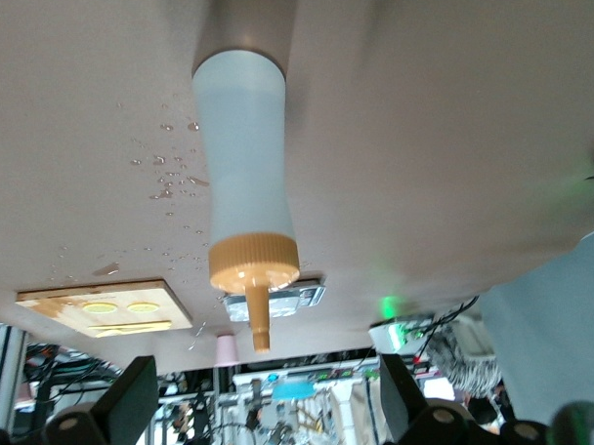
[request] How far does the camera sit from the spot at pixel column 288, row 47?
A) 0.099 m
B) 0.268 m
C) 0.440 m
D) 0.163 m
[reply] B) 0.268 m
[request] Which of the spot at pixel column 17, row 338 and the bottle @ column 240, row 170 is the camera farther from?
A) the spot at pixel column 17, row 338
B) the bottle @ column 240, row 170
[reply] A) the spot at pixel column 17, row 338
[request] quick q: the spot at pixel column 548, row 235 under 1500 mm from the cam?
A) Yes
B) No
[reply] A) Yes
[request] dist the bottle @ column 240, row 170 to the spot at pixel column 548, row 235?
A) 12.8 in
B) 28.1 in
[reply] B) 28.1 in
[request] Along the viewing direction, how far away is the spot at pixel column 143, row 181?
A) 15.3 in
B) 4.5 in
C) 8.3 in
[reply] A) 15.3 in
